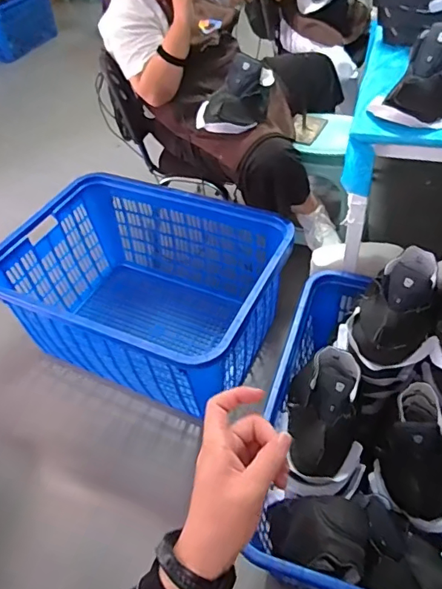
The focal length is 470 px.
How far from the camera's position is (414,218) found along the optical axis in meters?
2.178

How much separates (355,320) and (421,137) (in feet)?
1.428

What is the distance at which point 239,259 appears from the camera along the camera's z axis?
1.623m

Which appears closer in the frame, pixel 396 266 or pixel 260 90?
pixel 396 266

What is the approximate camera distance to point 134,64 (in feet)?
4.527

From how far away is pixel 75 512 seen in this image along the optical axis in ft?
4.520

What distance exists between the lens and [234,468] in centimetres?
40.0

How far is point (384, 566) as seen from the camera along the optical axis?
94.0cm

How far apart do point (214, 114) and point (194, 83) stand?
0.189m

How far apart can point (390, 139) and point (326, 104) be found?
84.1cm

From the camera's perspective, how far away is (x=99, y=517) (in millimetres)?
1380

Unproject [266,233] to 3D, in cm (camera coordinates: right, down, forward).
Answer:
(14.2, -19.4, 148.1)

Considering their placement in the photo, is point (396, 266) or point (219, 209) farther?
point (219, 209)

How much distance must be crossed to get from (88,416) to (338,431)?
0.807 meters

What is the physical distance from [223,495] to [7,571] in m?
1.227

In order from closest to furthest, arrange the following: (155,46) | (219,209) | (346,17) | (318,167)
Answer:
(155,46), (219,209), (318,167), (346,17)

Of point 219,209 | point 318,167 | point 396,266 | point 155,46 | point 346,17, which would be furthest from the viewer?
point 346,17

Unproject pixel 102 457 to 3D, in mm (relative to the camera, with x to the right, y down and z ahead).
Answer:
(-359, 490, 1439)

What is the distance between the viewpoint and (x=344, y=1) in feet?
6.866

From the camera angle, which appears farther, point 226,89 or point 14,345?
point 14,345

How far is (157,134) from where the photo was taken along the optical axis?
1.592 m

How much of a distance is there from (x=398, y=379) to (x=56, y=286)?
3.861ft

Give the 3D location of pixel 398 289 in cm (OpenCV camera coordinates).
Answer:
(39.4, -1.3, 104.2)
